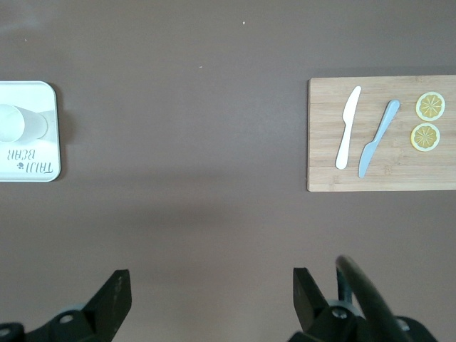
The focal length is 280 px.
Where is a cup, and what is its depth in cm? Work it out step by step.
Location: (21, 125)
Edge pixels: (23, 108), (23, 140)
Span in pixels = 140 - 108 = 32 px
Real span: about 6.4 cm
Distance from the camera = focal length * real span / span in pixels = 280 * 6.4 / 32 = 56.0 cm
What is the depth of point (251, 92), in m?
0.586
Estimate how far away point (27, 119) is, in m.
0.542
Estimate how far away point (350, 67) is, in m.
0.574
